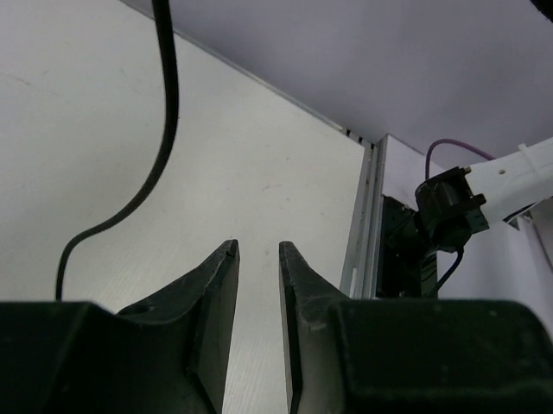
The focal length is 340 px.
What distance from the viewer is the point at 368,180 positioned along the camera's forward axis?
631 mm

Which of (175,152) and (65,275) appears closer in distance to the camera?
(65,275)

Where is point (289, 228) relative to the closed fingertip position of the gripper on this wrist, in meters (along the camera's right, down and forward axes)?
(0.032, 0.008, 0.313)

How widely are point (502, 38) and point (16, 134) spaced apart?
0.70 m

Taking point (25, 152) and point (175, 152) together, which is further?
point (175, 152)

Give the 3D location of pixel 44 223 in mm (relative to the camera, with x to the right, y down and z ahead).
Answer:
(-221, 13, 330)

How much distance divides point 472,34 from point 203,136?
0.47 metres

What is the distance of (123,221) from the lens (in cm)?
36.7

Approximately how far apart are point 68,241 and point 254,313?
0.20 m

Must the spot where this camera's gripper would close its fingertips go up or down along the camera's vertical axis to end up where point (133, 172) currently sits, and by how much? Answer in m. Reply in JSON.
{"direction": "up", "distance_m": 0.062}

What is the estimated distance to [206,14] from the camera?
0.63 metres

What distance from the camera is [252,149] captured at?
520 millimetres

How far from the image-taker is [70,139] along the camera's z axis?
1.295ft

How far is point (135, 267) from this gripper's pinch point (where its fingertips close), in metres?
0.24

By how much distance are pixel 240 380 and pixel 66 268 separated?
0.20m

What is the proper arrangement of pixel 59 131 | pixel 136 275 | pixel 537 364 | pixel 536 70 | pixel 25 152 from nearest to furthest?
pixel 537 364, pixel 136 275, pixel 25 152, pixel 59 131, pixel 536 70

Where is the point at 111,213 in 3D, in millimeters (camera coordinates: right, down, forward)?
(-172, 3, 365)

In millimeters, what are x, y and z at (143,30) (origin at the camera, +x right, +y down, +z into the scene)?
(-215, -307, 572)

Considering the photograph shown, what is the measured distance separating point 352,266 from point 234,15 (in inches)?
19.47

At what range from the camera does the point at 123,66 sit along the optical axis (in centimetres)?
50.1

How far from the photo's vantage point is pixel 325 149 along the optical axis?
60.0 cm

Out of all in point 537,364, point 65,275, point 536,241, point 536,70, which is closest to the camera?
point 537,364

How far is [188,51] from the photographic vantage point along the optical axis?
1.945 feet

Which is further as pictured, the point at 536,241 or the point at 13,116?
the point at 536,241

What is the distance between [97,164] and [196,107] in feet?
0.62

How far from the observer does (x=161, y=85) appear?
0.51 meters

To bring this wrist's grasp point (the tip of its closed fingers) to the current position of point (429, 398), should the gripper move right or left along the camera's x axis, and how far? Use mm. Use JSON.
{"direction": "right", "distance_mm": 19}
